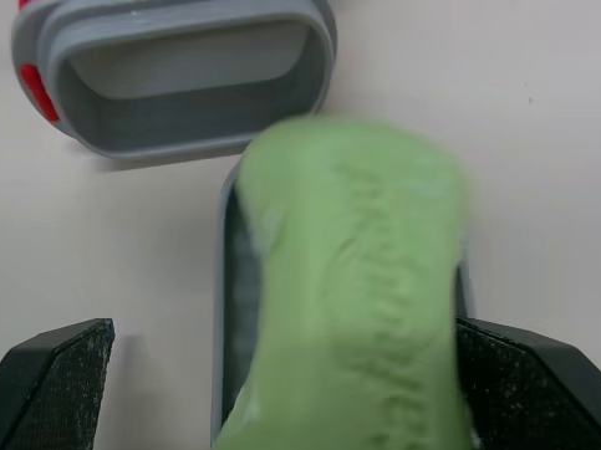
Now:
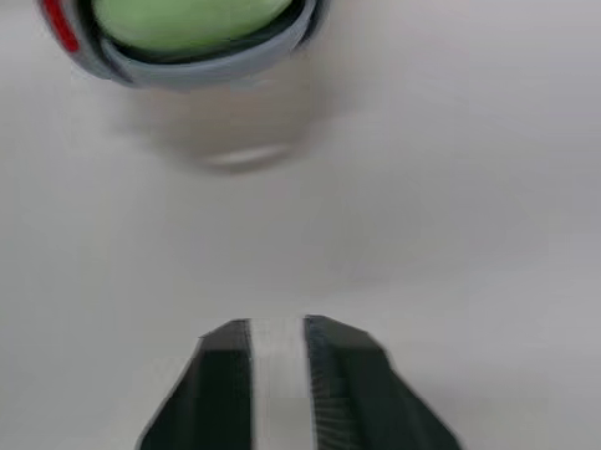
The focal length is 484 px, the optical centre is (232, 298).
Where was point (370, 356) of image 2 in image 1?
on the gripper
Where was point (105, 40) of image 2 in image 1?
moved
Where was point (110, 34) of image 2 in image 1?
moved
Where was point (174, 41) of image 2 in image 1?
moved
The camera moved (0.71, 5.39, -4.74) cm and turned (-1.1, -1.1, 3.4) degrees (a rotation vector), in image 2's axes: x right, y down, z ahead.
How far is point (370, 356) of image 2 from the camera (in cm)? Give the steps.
Match in image 1: it moves with the camera, so can't triangulate
Depth: about 7.2 cm
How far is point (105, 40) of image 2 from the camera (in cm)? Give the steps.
Match in image 1: it moved, so can't triangulate
Depth: about 10.5 cm
